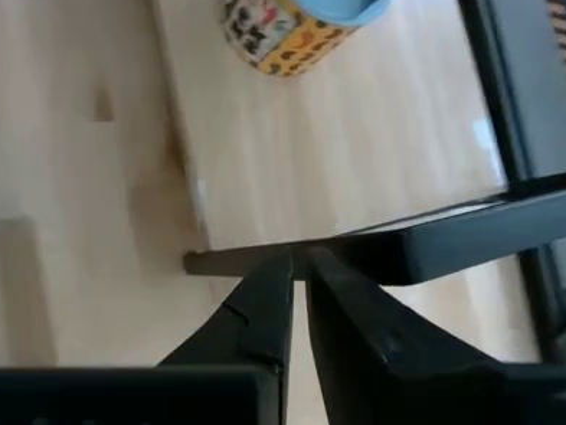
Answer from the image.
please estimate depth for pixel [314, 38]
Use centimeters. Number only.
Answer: 20.6
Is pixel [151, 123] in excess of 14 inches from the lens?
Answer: No.
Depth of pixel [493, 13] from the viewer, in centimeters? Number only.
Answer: 35.3
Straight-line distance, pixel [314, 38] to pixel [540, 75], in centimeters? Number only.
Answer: 180.9
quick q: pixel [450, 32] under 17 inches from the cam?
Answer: Yes.
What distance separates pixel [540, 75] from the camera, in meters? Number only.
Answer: 1.709
